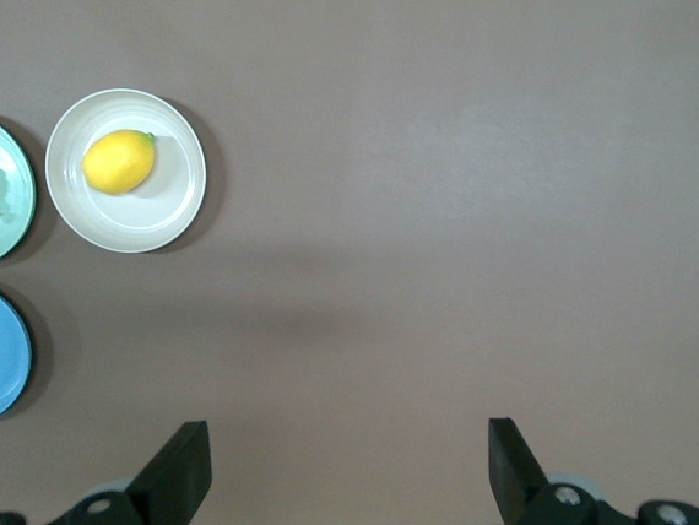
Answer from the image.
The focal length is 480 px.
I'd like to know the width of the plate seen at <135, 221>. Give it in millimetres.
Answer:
195 mm
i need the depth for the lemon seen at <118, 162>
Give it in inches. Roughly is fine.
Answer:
22 in
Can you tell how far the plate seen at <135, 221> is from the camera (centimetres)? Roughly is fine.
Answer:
59 cm
